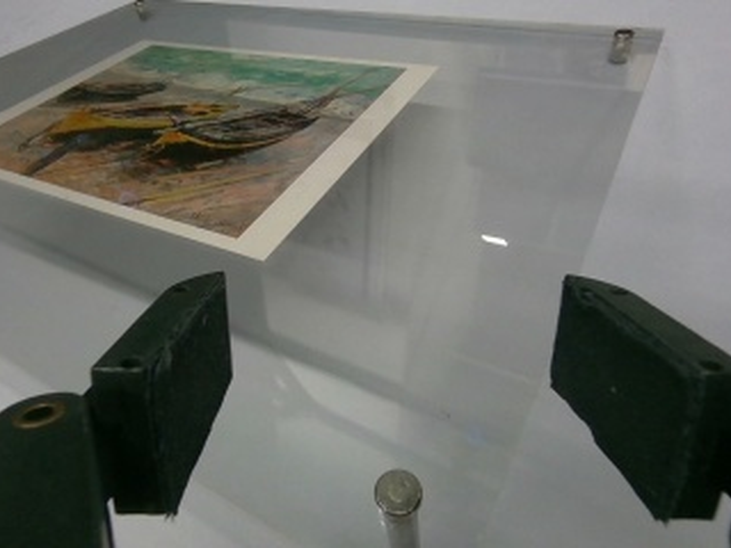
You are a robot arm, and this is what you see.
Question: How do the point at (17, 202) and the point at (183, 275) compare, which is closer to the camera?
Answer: point at (183, 275)

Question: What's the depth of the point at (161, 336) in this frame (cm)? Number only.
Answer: 7.2

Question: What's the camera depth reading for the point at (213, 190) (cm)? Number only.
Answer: 16.2

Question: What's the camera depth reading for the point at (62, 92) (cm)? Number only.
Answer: 23.3

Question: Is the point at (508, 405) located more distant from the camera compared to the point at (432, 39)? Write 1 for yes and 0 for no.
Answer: 0

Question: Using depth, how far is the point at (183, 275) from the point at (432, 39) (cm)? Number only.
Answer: 17.3

